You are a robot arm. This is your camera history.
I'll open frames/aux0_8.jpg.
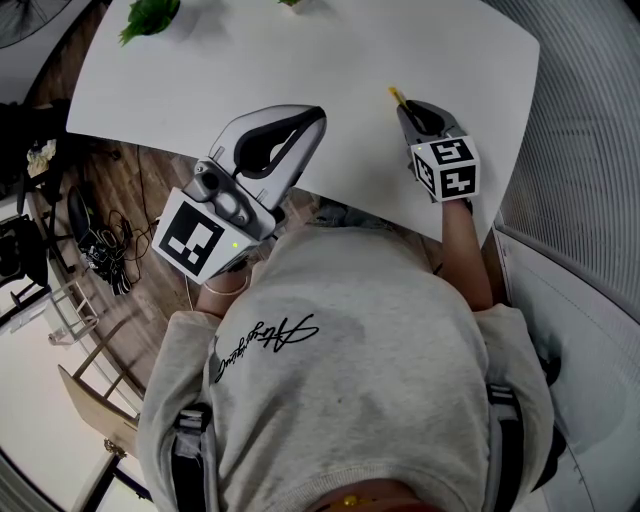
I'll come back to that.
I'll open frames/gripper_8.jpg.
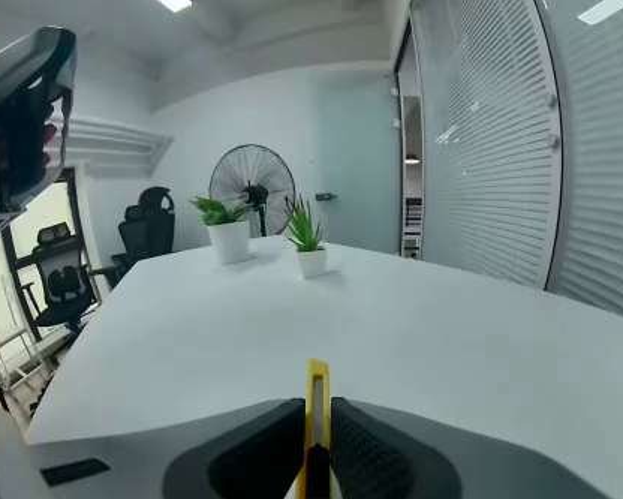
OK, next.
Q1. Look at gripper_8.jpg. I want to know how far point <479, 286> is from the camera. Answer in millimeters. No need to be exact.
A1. 280

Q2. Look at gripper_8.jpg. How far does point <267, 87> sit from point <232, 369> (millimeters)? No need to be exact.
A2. 2794

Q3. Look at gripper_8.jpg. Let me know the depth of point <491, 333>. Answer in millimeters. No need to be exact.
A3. 171

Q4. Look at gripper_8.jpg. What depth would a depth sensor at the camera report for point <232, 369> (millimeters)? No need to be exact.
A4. 161

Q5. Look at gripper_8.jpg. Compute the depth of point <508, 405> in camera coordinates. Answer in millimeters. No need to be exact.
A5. 92

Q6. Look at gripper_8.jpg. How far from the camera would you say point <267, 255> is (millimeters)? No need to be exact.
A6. 593

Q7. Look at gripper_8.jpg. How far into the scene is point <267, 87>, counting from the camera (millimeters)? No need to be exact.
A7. 2224

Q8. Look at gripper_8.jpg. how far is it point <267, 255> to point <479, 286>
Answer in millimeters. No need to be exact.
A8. 481

